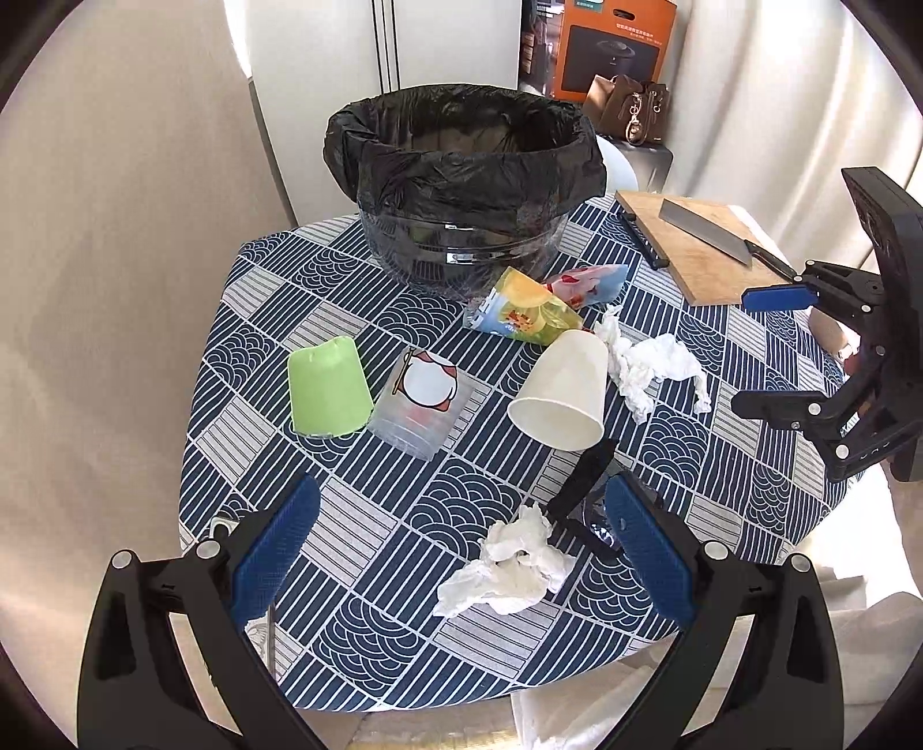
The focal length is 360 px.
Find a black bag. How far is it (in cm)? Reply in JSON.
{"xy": [462, 156], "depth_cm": 21.5}
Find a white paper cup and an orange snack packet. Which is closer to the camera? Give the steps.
White paper cup: at (563, 398), depth ~ 25.5 cm
Orange snack packet: at (525, 315), depth ~ 31.6 cm
Compare the depths: 25.5 < 31.6
Answer: white paper cup
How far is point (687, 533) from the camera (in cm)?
7.2
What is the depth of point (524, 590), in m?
0.215
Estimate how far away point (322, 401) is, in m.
0.291
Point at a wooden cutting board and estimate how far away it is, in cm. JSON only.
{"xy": [698, 254], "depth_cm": 41.9}
